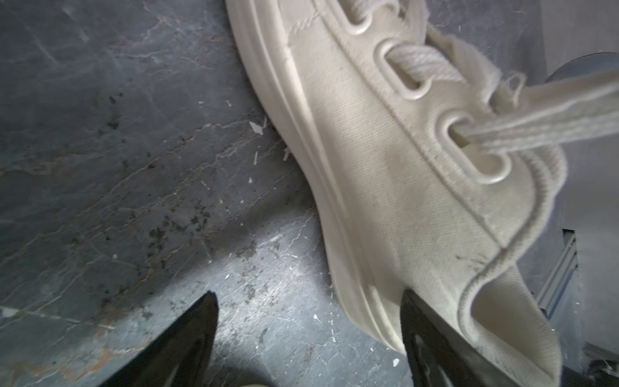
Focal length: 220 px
Tell me how far the end effector's fingertips are from the shoe at pixel x=428, y=155. Use centimeters.
7.7
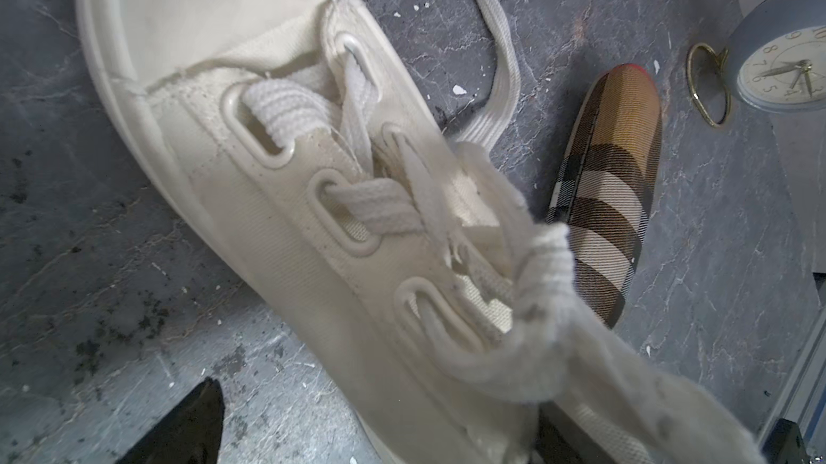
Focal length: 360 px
Tell me how far the end effector's fingertips are from the shoe at pixel x=272, y=118. Use centimeters.
8.0
